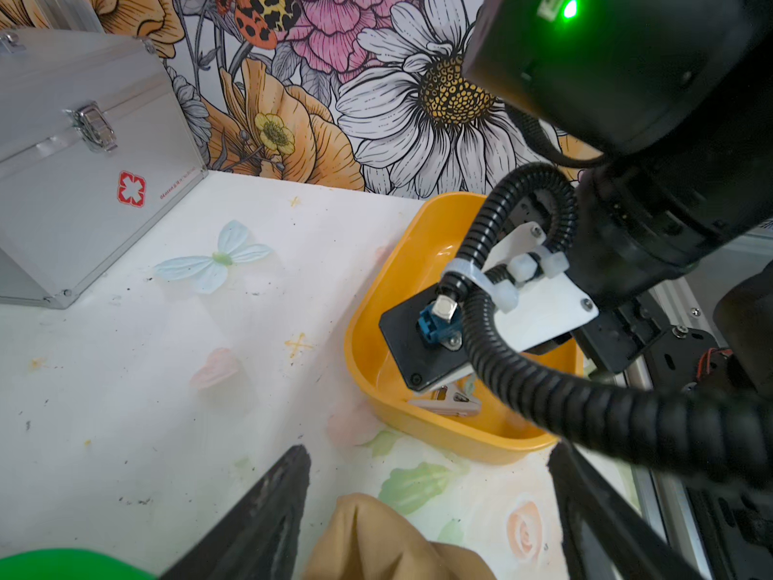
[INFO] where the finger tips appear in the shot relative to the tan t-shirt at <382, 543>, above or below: above
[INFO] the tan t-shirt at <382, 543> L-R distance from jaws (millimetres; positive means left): 17
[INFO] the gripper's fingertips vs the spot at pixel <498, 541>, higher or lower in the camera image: higher
